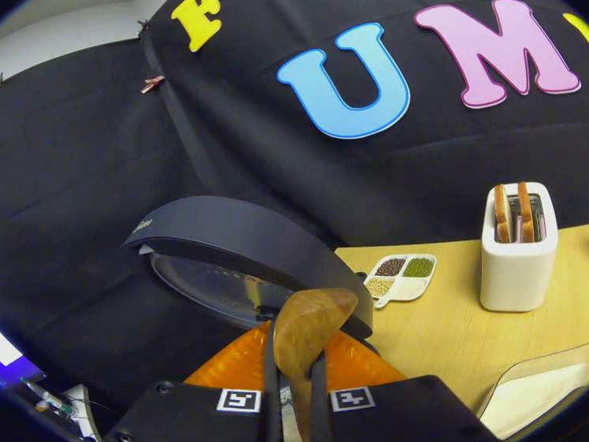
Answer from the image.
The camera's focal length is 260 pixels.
- Which is nearer to us in this shot, the spot at pixel x=164, y=362 or the lid seen at x=243, y=251? Answer in a sentence.
- That would be the lid seen at x=243, y=251.
- Which is nearer to us in this shot, the spot at pixel x=117, y=87 or the wooden spoon seen at x=302, y=334? Answer in a sentence.
- That would be the wooden spoon seen at x=302, y=334.
- Which is nearer to us in this shot, the spot at pixel x=403, y=345 or the spot at pixel x=287, y=121? Answer in a sentence.
- That would be the spot at pixel x=403, y=345.
